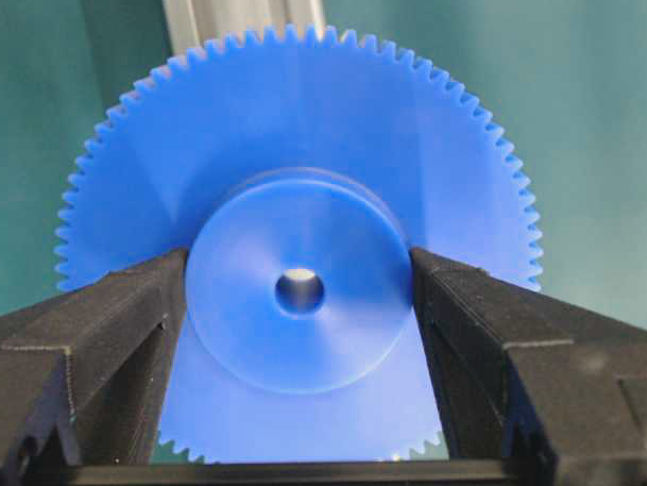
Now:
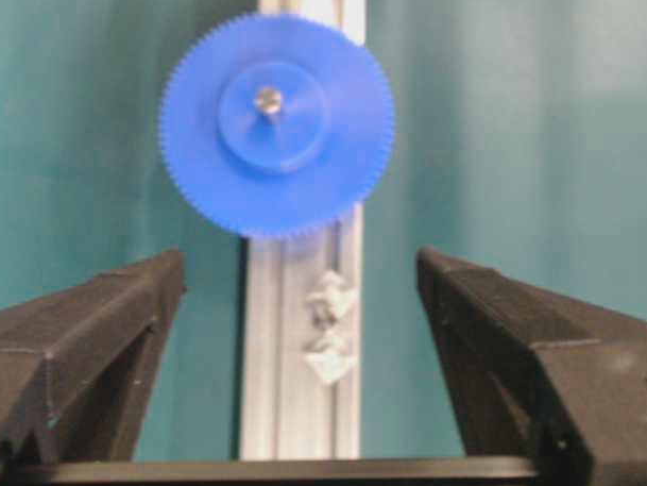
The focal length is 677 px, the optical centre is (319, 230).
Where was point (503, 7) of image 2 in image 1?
out of view
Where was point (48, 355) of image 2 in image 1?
on the gripper
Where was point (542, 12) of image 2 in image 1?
out of view
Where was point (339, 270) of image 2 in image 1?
hidden
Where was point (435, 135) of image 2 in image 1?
hidden
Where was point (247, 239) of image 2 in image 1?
hidden
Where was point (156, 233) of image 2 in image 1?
hidden
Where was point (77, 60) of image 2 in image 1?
out of view
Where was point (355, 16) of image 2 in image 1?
out of view
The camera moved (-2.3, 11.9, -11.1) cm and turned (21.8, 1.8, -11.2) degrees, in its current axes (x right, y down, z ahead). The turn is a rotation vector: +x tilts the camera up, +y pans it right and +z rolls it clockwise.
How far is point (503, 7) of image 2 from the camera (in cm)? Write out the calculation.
In image 1: out of view, so can't triangulate
Depth by eye ≈ 41.4 cm
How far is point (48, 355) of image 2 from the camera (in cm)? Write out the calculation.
In image 1: it moves with the camera, so can't triangulate
Depth by eye ≈ 9.9 cm
